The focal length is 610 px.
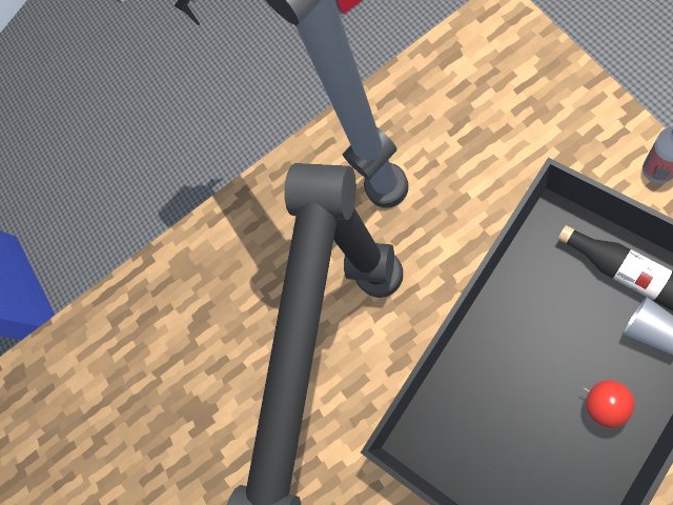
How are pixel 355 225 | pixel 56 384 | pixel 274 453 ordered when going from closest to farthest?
pixel 274 453
pixel 355 225
pixel 56 384

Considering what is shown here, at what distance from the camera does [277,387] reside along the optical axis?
0.756 m

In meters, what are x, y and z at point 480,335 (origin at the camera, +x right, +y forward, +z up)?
(0.266, 1.112, -0.153)

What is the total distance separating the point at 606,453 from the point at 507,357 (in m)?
0.226

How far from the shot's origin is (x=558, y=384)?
1.054m

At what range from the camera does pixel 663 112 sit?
1.760m

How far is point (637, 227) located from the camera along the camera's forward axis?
3.464 ft

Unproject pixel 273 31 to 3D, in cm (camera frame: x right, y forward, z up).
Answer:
(-22.4, 220.0, 79.8)

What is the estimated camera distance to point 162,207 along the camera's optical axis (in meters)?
2.125

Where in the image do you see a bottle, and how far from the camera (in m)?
[669, 152], 0.990 m

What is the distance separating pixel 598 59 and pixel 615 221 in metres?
0.987

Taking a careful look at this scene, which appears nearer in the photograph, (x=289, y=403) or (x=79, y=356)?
(x=289, y=403)

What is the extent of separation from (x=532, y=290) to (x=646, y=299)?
0.635 feet

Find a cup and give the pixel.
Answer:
[657,327]

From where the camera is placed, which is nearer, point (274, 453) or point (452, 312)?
point (274, 453)

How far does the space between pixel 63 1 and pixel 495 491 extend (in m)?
2.463

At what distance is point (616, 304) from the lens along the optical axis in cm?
106.3

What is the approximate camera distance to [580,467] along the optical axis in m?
1.011

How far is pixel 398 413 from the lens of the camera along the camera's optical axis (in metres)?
1.063
